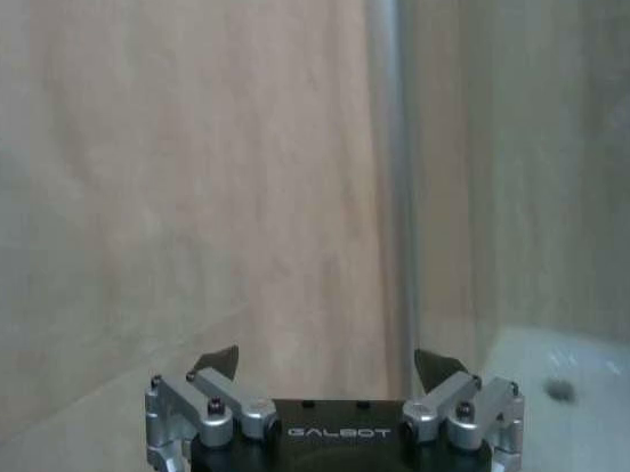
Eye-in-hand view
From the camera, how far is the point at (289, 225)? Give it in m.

0.402 m.

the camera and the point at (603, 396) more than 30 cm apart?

Yes.

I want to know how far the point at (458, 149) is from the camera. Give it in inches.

21.8 in.

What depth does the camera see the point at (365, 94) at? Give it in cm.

50.2 cm.

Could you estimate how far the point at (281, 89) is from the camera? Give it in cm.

38.4 cm.

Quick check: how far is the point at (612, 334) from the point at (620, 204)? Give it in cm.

12.2 cm.

